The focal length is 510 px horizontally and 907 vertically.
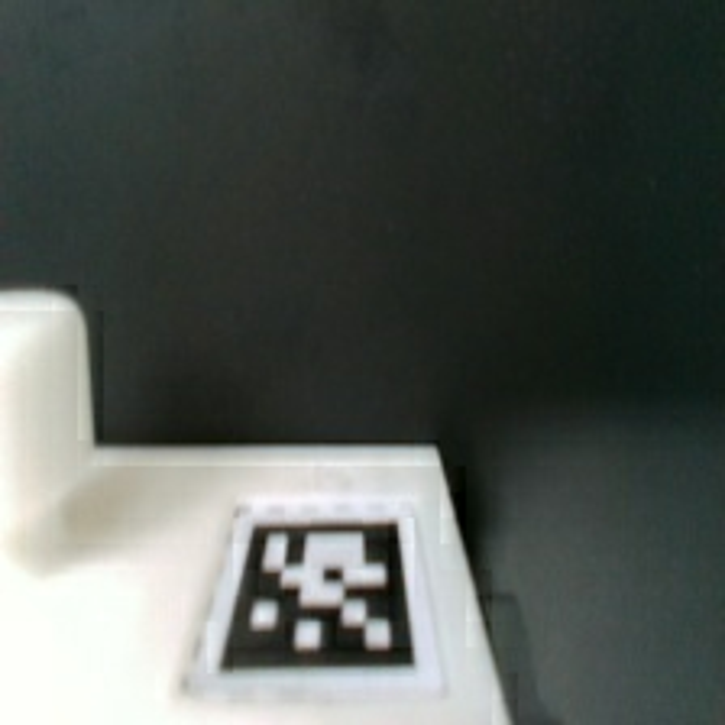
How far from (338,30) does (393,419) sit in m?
0.036

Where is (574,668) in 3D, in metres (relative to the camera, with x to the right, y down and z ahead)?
(0.038, 0.032, 0.094)

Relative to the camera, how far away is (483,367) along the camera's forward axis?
8.5 cm

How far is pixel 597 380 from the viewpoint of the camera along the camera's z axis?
0.085 meters

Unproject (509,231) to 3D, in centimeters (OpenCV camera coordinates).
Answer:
(2.3, -1.1, 8.1)

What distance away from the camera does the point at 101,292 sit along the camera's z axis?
85 mm

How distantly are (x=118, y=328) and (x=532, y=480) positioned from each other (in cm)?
7.1

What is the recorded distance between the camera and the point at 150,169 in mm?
81

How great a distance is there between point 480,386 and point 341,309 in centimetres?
2.4

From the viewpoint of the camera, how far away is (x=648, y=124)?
0.256 ft

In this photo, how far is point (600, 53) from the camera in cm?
7.6

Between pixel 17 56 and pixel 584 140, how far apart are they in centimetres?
8.8

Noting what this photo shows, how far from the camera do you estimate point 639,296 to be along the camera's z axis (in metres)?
0.082

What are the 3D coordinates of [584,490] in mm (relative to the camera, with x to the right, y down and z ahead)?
(37, 13, 88)

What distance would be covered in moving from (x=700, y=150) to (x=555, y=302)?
0.025 m

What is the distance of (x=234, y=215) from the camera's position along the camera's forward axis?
0.269 ft

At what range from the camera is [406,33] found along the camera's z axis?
0.077 m
